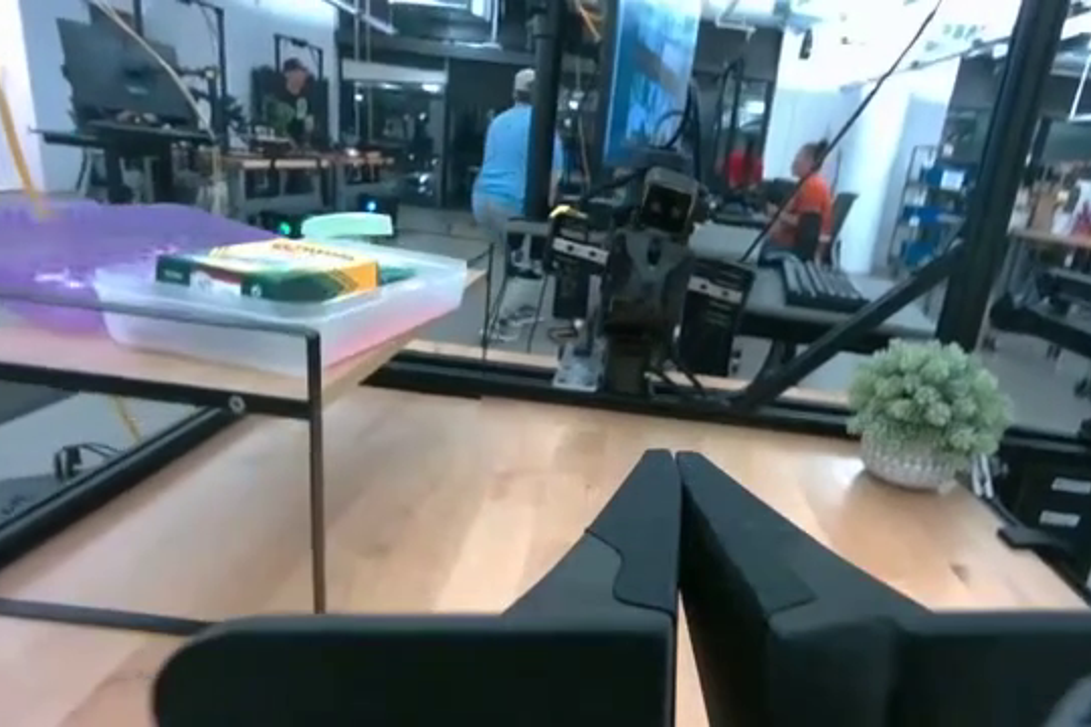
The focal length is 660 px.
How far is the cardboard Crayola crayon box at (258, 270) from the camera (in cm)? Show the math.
Actual size: about 12.5 cm
Edge pixels: (156, 270), (378, 270)
Apparent size = 378 - 156 = 222 px
Depth = focal length * actual size / apparent size = 660 * 12.5 / 222 = 37.2 cm
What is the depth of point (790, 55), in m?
4.363
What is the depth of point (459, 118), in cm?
443.6
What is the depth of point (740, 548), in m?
0.071
